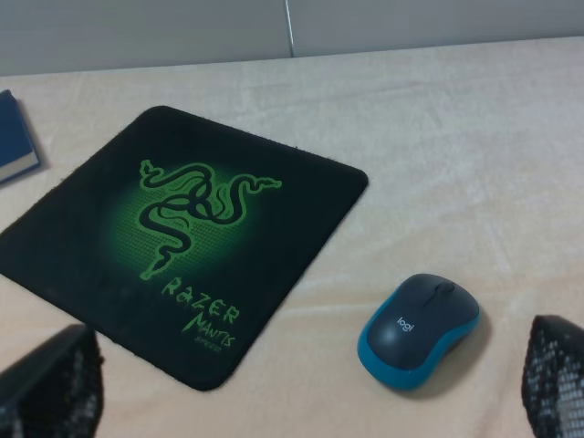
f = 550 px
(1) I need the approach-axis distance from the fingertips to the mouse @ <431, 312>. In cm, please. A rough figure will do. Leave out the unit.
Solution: 22
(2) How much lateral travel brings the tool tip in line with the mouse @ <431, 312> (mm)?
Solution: right by 91
